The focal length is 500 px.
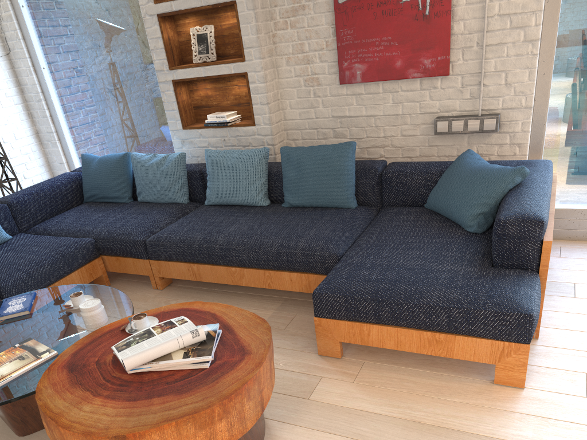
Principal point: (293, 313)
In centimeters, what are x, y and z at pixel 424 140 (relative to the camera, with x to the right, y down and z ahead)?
(91, -121, 348)

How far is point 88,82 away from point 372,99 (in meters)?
2.72

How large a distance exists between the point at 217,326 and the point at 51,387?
0.67 metres

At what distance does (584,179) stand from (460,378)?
6.18 feet

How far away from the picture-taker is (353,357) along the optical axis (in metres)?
2.59

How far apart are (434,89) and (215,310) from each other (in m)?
2.20

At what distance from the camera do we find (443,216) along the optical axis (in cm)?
298

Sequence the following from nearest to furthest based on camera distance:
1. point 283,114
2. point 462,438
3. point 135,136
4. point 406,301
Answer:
point 462,438 < point 406,301 < point 283,114 < point 135,136

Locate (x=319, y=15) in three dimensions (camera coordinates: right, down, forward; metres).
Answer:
(0.17, -2.00, 3.37)

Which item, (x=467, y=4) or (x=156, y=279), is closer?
(x=467, y=4)

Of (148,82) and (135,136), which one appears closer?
(148,82)

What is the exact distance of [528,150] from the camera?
128 inches

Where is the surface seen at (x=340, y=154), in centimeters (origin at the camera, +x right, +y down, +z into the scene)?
(30, -102, 321)

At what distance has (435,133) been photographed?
3351 mm

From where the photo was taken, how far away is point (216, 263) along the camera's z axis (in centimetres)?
322

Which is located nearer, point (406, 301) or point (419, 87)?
point (406, 301)

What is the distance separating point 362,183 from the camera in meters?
3.33

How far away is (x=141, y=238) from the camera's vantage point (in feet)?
11.3

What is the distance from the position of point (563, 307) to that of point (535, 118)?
1.27 metres

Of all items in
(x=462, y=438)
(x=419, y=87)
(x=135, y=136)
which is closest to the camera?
(x=462, y=438)

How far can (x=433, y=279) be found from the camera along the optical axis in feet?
7.64

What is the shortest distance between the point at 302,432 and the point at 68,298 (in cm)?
147

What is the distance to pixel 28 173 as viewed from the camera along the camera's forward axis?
499 cm
